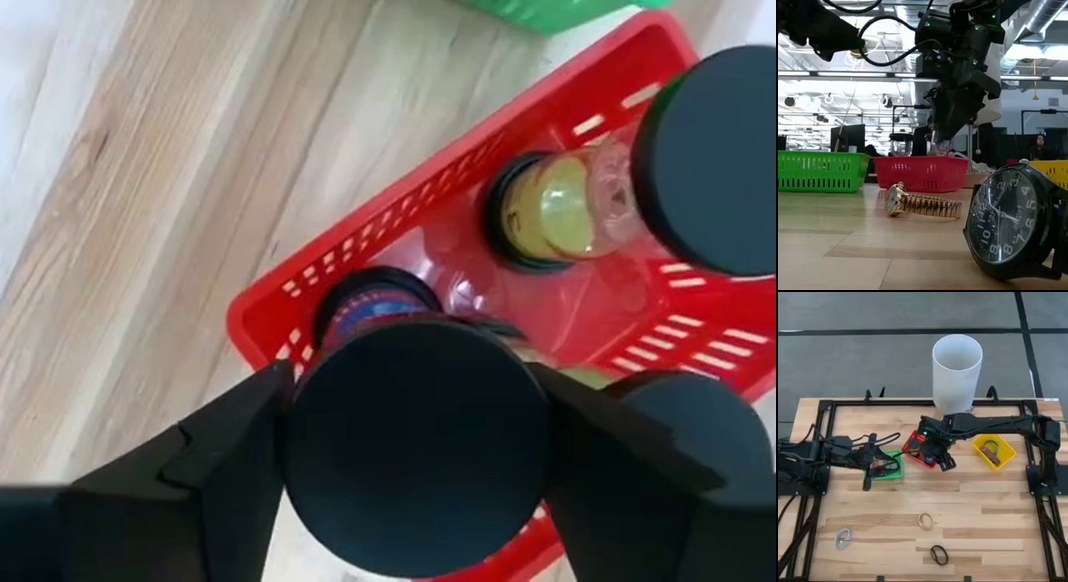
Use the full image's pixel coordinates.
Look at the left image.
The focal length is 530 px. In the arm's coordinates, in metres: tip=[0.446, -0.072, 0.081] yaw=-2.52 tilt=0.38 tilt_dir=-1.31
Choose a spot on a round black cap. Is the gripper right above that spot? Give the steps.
Round black cap: pixel (420, 471)
Spot straight below the gripper: (408, 383)
Offset right in the image ~ -0.004 m
Offset up in the image ~ -0.011 m
Image right, in the arm's axes = (cos(yaw), sin(yaw)) = (cos(-2.52), sin(-2.52)) = (-0.813, -0.582)
Image up, in the arm's axes = (-sin(yaw), cos(yaw)) = (0.582, -0.813)
Move = offset right * image right + offset up * image up = -0.004 * (-0.813, -0.582) + (-0.011) * (0.582, -0.813) = (-0.003, 0.011) m
Target = tip + move = (0.446, -0.072) + (-0.003, 0.011) = (0.443, -0.061) m
Length of the move = sqrt((-0.003)**2 + 0.011**2) = 0.011 m
Lined up (within 0.02 m)? 0.011 < 0.02, so yes
